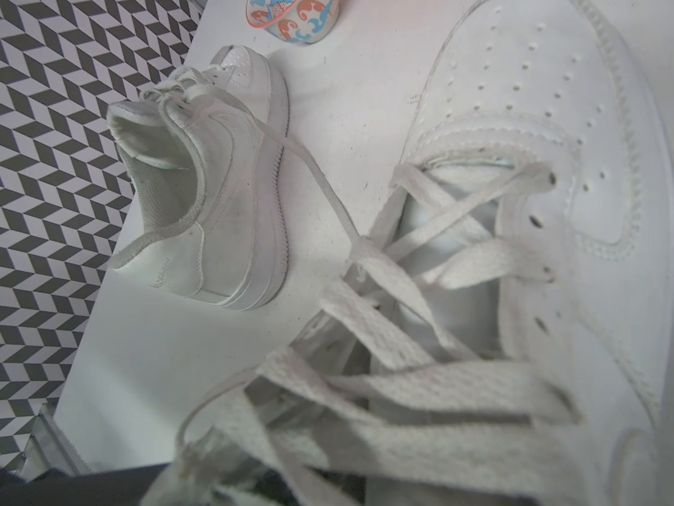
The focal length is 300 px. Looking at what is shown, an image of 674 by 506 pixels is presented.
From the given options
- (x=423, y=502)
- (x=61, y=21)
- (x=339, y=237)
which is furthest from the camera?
(x=61, y=21)

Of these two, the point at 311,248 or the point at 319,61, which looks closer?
the point at 311,248

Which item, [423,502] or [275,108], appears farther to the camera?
[275,108]

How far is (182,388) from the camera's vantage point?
0.308 metres

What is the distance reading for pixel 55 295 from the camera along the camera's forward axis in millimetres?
511

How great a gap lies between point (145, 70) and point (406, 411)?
2.249ft

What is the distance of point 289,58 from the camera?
1.180 ft

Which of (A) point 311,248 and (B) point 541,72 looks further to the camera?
(A) point 311,248

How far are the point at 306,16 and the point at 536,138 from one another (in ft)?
1.030

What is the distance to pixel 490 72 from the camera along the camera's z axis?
0.102 m

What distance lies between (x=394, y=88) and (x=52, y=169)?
1.742 ft

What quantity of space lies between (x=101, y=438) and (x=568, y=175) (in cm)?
49.4

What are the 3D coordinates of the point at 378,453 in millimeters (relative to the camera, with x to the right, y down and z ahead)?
(9, 38, 61)

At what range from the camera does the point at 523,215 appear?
7.6 cm

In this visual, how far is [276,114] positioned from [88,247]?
0.428 metres

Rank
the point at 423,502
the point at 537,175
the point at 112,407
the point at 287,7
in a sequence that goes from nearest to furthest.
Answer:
the point at 423,502
the point at 537,175
the point at 287,7
the point at 112,407

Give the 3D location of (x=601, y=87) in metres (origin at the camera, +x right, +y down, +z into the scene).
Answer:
(0.083, -0.049, 0.089)

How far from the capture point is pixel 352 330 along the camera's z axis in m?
0.075

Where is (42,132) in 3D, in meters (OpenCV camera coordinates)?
(-0.426, -0.163, 0.478)

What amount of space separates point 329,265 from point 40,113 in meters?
0.520

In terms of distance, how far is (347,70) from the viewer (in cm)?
29.7

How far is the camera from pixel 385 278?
78mm

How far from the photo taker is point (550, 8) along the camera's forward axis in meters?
0.103
